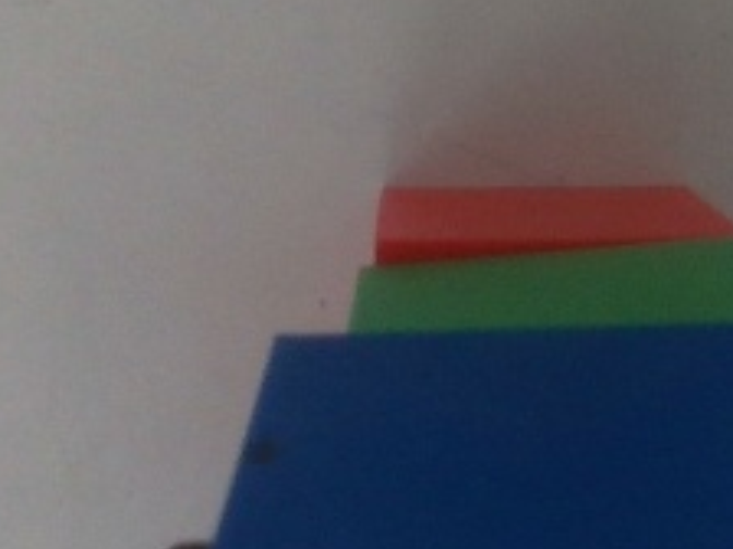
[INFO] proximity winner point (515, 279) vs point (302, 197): point (515, 279)
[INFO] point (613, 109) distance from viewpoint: 0.23m
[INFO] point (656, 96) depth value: 0.23m
